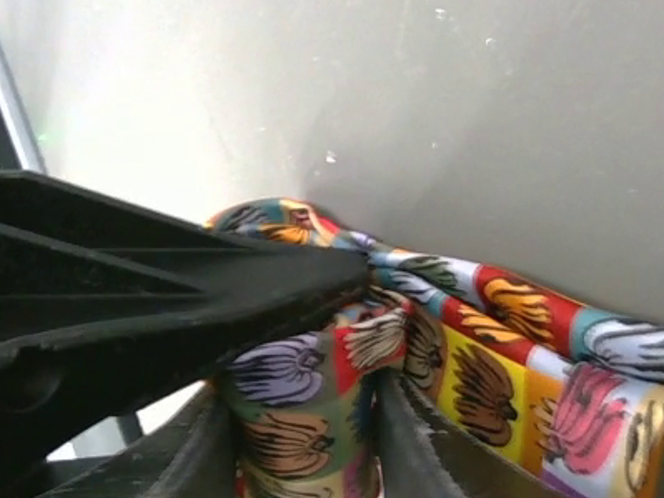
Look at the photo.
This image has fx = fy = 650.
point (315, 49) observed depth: 15 centimetres
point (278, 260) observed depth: 14 centimetres
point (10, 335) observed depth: 11 centimetres
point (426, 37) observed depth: 12 centimetres
